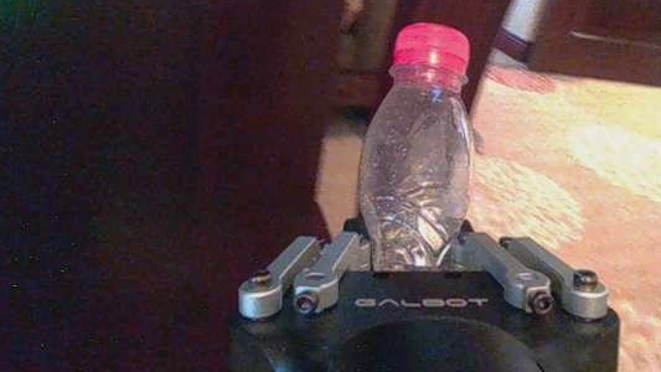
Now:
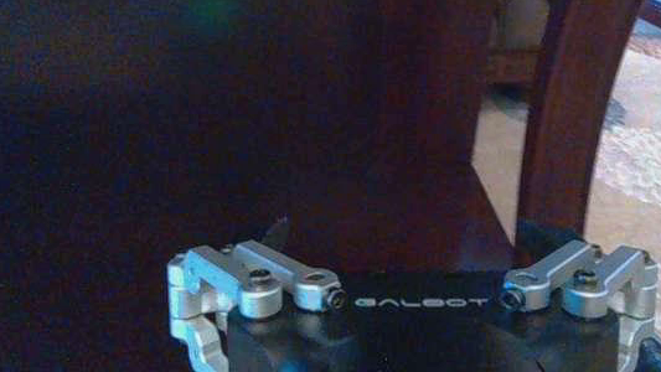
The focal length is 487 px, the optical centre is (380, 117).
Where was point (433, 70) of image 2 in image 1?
[269, 87]
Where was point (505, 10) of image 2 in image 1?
[363, 26]
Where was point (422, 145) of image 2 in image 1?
[254, 178]
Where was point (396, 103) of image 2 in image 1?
[220, 126]
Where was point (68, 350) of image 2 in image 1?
out of view
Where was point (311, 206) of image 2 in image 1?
[97, 260]
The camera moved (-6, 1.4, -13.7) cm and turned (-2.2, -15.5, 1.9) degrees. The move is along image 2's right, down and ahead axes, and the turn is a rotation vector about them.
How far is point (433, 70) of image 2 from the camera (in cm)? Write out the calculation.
Match in image 1: (269, 87)
Lens distortion: small
Corrected for the turn = (269, 87) rotated by (2.2, 15.5, -1.9) degrees = (401, 70)
Disparity in x = 401 − 433 = -32 px
Pixels from centre = 401 − 380 = 21 px
Depth = (focal length × move right − pixels from centre × move ahead) ÷ disparity = (487 × (-6) − 21 × (-13.7)) ÷ (-32) = (-2922 − (-287.7)) ÷ (-32) = -2634.3 ÷ (-32) = 82.3 cm
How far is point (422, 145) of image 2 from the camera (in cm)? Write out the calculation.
Match in image 1: (254, 178)
Lens distortion: small
Corrected for the turn = (254, 178) rotated by (2.2, 15.5, -1.9) degrees = (390, 159)
Disparity in x = 390 − 422 = -32 px
Pixels from centre = 390 − 380 = 10 px
Depth = (focal length × move right − pixels from centre × move ahead) ÷ disparity = (487 × (-6) − 10 × (-13.7)) ÷ (-32) = (-2922 − (-137)) ÷ (-32) = -2785 ÷ (-32) = 87.0 cm
